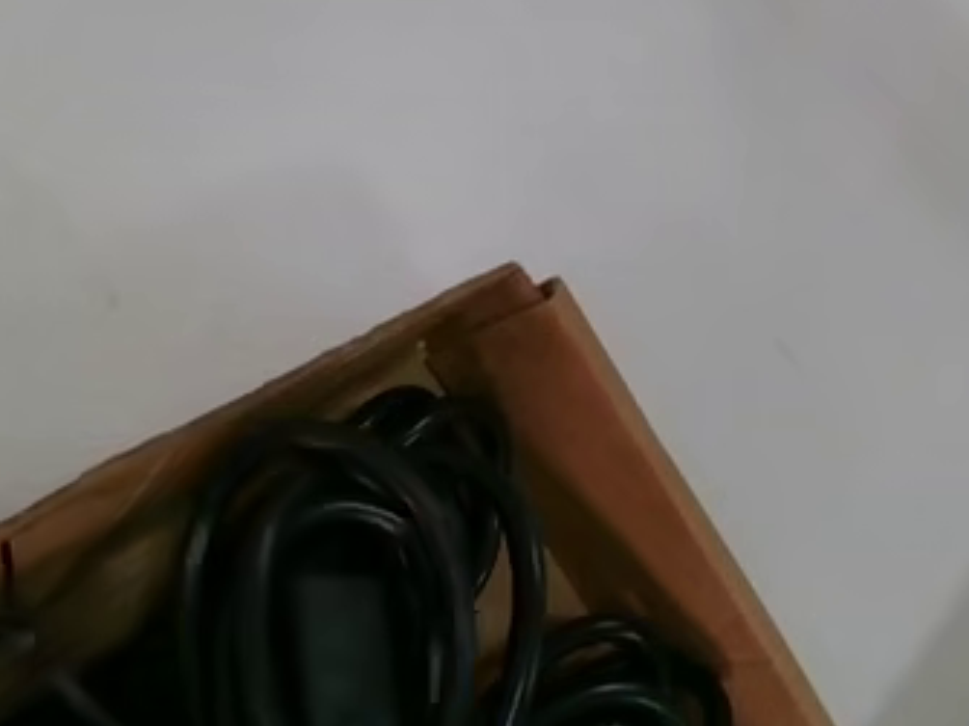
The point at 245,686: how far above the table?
Its height is 6.1 cm.
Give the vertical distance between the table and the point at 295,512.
Its height is 6.2 cm.
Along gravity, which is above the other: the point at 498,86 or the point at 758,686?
The point at 758,686 is higher.
